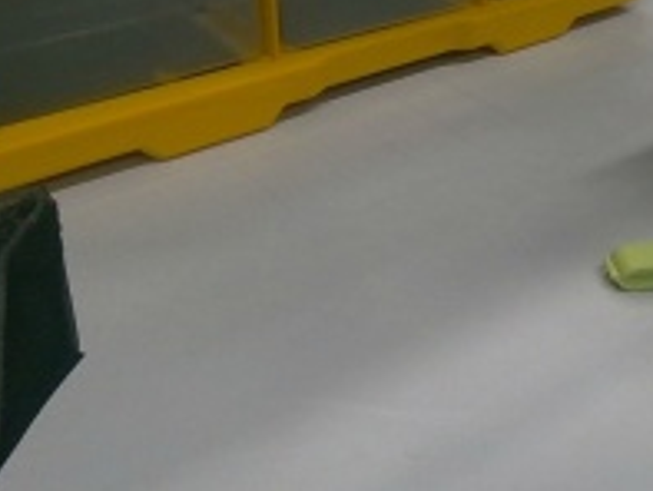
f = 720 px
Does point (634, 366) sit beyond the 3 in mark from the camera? yes
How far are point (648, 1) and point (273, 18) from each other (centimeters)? Around 27.7 cm.
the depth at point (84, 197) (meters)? Roughly 0.274 m from the viewpoint.
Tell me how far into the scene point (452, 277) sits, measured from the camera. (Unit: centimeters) Its depth is about 23.8 cm.
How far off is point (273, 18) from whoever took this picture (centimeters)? It's roughly 29.8 cm from the lens.
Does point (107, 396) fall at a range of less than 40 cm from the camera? yes
